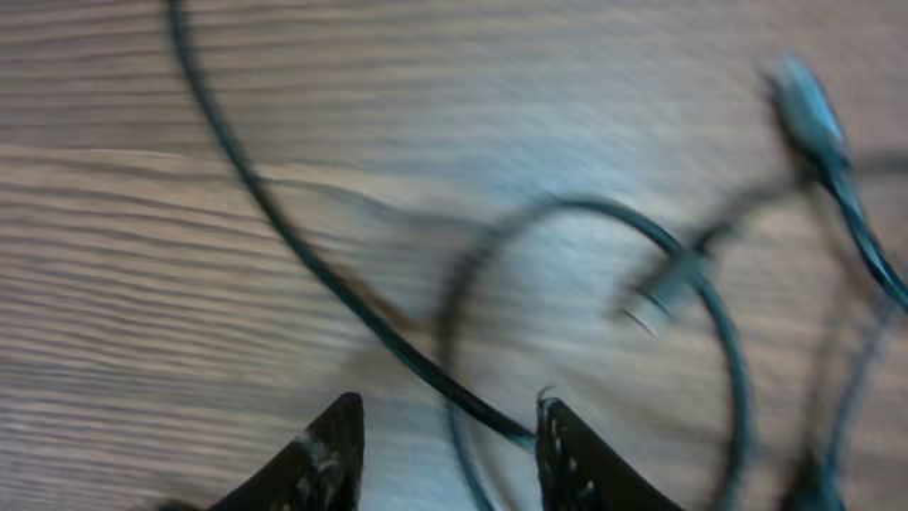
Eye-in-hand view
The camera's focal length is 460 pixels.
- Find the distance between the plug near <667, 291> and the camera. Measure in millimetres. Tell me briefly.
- 147 millimeters from the camera.
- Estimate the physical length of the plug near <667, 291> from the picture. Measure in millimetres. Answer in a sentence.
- I'd say 30 millimeters.
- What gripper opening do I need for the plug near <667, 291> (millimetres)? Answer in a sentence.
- That'd be about 15 millimeters.
